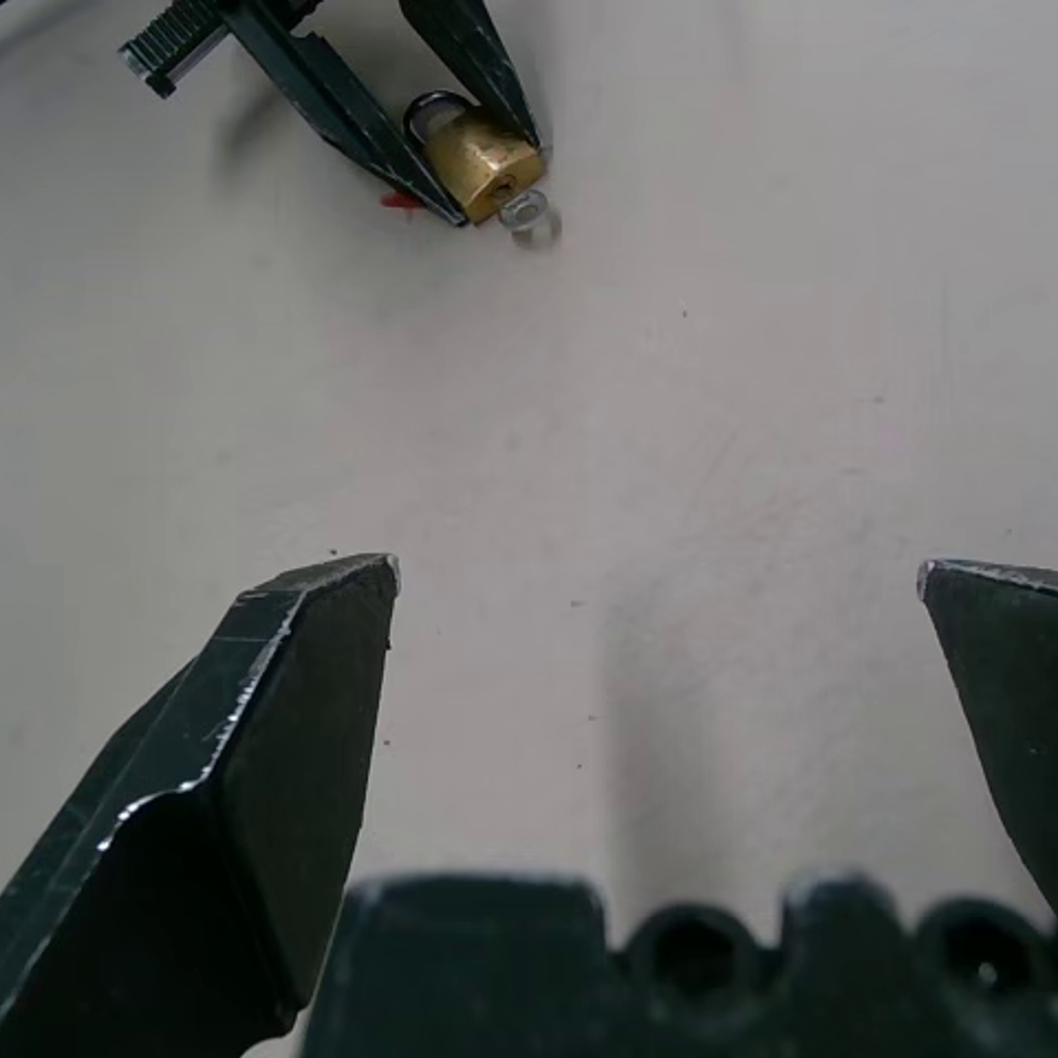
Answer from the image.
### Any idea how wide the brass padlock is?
1.9 centimeters

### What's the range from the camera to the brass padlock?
20.3 centimeters

